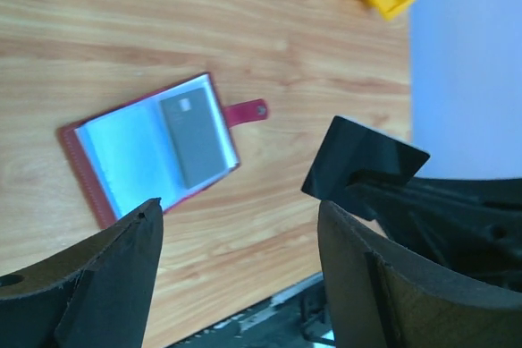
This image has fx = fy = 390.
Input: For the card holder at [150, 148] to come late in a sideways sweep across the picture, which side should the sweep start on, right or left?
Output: right
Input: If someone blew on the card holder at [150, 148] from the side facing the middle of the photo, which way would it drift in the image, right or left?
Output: left
